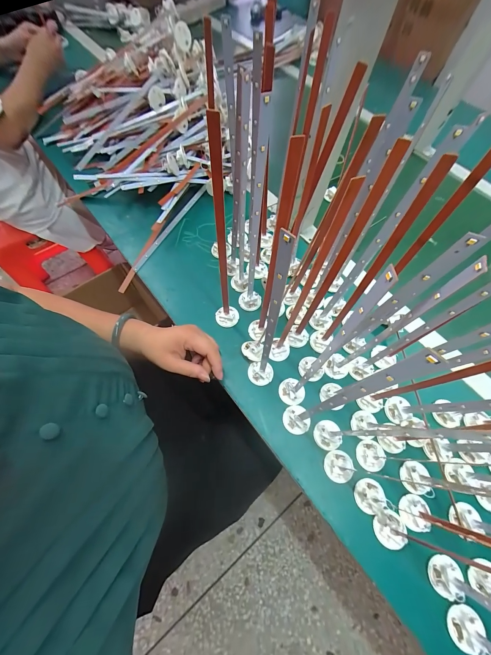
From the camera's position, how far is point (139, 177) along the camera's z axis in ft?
1.50

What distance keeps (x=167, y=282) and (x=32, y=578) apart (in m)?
0.38

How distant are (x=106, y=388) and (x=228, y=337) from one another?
0.676 ft

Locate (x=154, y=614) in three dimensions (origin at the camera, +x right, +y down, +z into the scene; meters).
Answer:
(-0.282, 0.890, 0.782)

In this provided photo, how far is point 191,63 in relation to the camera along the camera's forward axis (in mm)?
488

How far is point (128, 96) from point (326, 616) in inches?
60.19

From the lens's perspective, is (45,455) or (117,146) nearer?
(45,455)

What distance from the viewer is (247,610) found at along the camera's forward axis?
0.81 m

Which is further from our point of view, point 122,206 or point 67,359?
point 122,206

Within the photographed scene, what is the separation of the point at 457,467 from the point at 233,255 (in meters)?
0.45

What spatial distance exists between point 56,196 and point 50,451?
32.82 inches

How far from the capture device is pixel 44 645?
13.2 centimetres

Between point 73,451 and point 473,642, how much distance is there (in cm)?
44.8

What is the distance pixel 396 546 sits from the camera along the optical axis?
0.30 meters

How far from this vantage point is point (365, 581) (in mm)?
844

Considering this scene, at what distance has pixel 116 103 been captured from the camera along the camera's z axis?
1.696ft

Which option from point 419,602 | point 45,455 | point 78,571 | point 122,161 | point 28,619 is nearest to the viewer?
point 28,619

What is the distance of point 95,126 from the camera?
550 millimetres

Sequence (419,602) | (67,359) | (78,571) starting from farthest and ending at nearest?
(419,602)
(67,359)
(78,571)

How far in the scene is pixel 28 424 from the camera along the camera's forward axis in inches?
7.23

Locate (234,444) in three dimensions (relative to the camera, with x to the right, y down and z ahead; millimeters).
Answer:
(-26, 278, 596)

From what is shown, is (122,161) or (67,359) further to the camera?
(122,161)

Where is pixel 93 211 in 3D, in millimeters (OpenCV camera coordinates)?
(-300, -229, 497)
